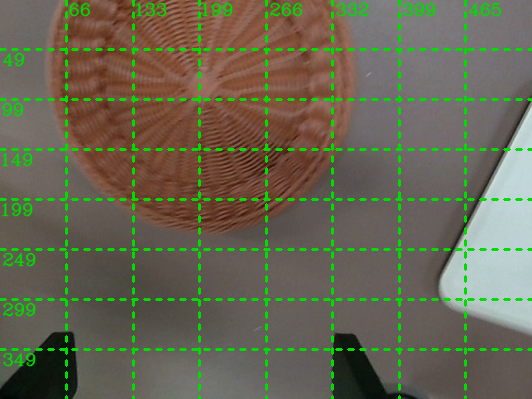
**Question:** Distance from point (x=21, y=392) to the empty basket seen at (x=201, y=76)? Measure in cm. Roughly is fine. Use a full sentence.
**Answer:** The actual distance between the empty basket seen at (x=201, y=76) and point (x=21, y=392) is close to 39 cm.

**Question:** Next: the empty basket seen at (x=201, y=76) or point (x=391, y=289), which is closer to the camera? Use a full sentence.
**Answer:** Of the empty basket seen at (x=201, y=76) and point (x=391, y=289), the one in front from the camera's view is the empty basket seen at (x=201, y=76).

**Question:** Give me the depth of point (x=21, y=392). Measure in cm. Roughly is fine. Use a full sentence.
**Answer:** The camera's distance to point (x=21, y=392) comes out to 11 cm.

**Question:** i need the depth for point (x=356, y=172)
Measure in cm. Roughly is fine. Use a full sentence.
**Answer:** The depth of point (x=356, y=172) is 48 cm.

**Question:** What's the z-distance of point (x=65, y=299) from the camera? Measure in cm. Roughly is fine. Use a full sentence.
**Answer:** The camera sees point (x=65, y=299) at a depth of 56 cm.

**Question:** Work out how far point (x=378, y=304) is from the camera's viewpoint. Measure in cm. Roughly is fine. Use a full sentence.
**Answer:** Looking through the camera, point (x=378, y=304) is about 53 cm away.

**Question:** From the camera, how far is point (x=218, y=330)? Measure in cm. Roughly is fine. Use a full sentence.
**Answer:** The distance between the lens and point (x=218, y=330) is 56 cm.

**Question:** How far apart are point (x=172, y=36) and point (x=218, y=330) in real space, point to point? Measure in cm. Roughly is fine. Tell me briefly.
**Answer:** Straight-line distance, point (x=172, y=36) to point (x=218, y=330): 36 cm.

